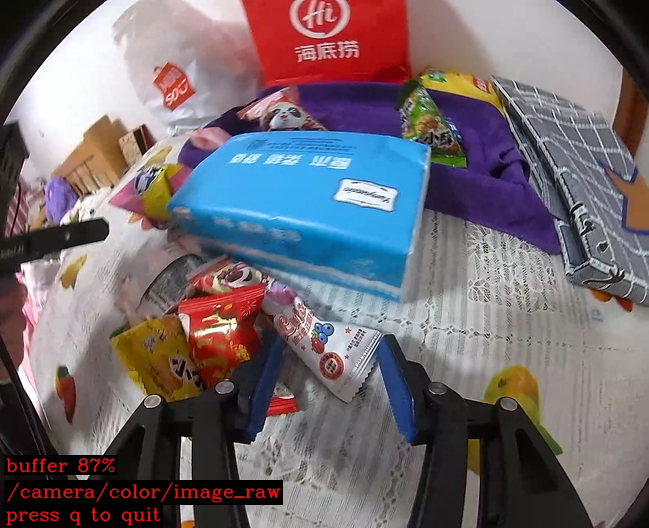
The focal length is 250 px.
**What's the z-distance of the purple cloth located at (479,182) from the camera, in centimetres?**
13.7

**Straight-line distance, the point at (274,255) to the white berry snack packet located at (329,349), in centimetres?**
6.0

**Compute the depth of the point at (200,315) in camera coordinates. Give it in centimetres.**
11.7

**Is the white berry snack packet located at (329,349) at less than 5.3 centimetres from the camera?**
No.

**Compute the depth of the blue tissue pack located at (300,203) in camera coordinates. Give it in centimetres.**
11.0

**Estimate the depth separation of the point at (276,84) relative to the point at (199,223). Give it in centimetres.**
17.2

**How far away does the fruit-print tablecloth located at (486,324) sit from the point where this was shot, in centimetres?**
12.3

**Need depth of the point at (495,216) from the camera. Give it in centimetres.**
14.8

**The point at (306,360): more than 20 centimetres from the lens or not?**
No.

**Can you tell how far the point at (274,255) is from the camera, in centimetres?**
13.9

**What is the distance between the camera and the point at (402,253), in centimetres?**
9.4

